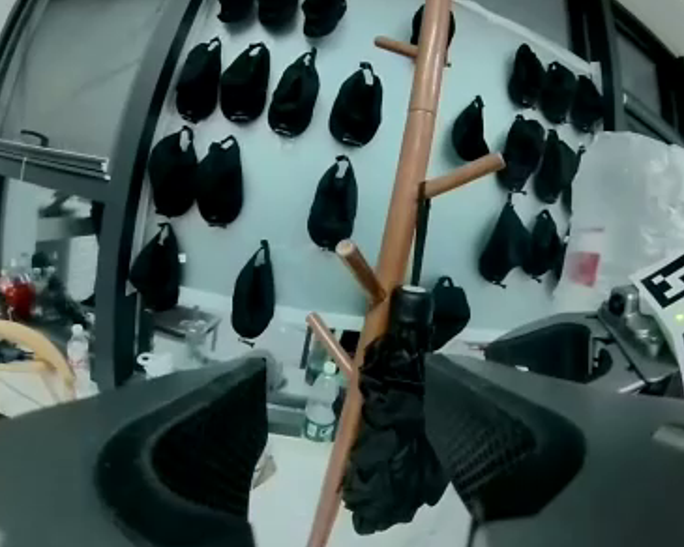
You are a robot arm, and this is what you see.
Query: Verify: the spot at (366, 407) has smaller depth from the camera than the spot at (207, 240).
Result: Yes.
Query: The spot at (92, 199) closer than 1600 mm to the lens?
Result: Yes.
Query: Please determine whether the spot at (490, 141) is closer to the camera than the spot at (120, 141).
Result: No.
Query: Of the two, the spot at (529, 362) and the spot at (178, 29), which is closest to the camera?
Result: The spot at (529, 362).
Query: How long would a straight line from the spot at (207, 240) to the spot at (92, 199) be?
Result: 386 mm.
Query: Estimate the real-world distance between the spot at (490, 141) and the spot at (120, 141).
Result: 1175 mm.
Query: How far is it from the spot at (178, 29) over to the spot at (366, 407)?
Result: 1034 mm.
